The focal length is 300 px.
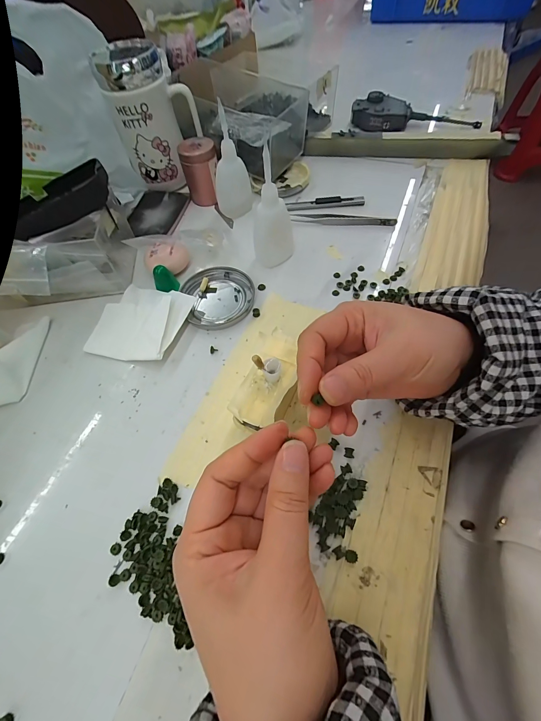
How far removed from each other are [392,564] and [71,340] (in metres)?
0.338

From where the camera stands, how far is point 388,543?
203mm

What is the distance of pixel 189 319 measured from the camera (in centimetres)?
30.2

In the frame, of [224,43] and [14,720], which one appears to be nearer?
[14,720]

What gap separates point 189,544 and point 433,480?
0.572ft

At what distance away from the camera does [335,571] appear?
198mm

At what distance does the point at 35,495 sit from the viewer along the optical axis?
0.770 ft

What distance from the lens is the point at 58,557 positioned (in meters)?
0.213

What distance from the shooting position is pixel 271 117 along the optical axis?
0.420 m

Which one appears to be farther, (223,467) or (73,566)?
(73,566)

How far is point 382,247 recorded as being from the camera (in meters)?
0.347

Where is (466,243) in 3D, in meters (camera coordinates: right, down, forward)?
(0.219, -0.130, 0.338)

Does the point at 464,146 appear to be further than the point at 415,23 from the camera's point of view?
No

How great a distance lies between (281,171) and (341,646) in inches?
19.85

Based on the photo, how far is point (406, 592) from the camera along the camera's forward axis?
190 mm

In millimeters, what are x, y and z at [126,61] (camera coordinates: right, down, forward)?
(-151, -313, 317)

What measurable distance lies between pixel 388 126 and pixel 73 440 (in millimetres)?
584

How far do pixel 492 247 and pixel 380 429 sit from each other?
172.1 cm

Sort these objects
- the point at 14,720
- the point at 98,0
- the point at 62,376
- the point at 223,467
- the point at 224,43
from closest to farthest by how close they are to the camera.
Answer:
the point at 223,467
the point at 14,720
the point at 62,376
the point at 98,0
the point at 224,43

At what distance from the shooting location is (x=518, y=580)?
0.587 feet

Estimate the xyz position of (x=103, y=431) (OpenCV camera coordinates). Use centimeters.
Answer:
(-14.1, 6.1, 25.7)

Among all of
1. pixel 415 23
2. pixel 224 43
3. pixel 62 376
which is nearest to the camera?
pixel 62 376

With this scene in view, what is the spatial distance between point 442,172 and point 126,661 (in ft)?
1.901
